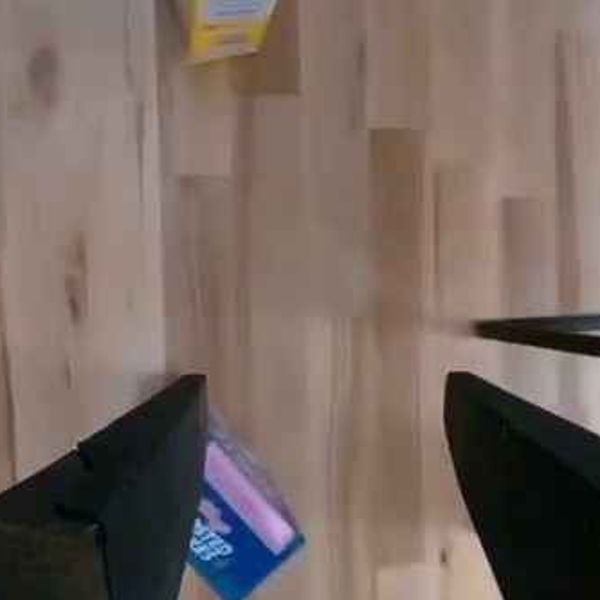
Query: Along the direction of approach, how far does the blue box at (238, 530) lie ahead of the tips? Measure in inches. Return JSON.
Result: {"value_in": 3.7}
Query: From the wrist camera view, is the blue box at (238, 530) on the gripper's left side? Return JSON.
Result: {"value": true}
